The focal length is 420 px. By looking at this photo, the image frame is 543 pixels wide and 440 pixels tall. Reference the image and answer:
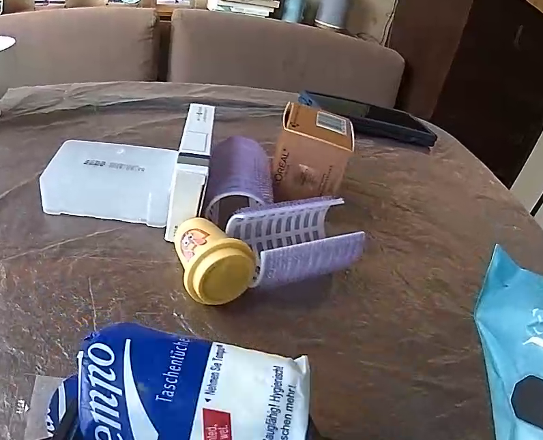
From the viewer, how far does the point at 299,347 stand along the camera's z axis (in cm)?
20.0

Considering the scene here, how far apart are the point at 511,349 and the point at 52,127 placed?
356mm

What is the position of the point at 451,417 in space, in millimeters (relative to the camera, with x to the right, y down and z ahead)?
(100, 96, 190)

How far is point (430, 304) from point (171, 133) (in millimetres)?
239

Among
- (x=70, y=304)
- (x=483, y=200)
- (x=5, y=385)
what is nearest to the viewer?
(x=5, y=385)

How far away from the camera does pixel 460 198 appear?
395mm

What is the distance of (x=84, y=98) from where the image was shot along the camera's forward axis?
37.4 centimetres

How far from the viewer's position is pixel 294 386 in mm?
99

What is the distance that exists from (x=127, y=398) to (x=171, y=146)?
261 mm

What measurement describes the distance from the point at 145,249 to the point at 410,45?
185.6cm

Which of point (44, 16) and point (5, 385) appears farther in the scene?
point (44, 16)

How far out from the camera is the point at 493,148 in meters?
1.858

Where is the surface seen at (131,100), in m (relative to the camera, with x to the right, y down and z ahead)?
(-0.130, -0.121, 0.384)

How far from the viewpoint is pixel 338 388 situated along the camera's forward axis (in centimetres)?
18.6

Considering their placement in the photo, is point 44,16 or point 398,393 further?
point 44,16

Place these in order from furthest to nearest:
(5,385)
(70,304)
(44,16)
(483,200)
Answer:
(44,16), (483,200), (70,304), (5,385)

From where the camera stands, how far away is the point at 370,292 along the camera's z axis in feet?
0.807

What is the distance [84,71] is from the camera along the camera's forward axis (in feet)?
4.049

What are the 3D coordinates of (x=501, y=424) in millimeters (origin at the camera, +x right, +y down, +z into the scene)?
(103, 78, 144)

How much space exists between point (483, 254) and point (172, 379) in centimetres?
31.0

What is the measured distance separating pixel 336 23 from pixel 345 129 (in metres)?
1.618

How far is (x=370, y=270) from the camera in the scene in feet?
0.863

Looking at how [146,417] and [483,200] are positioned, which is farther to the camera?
[483,200]
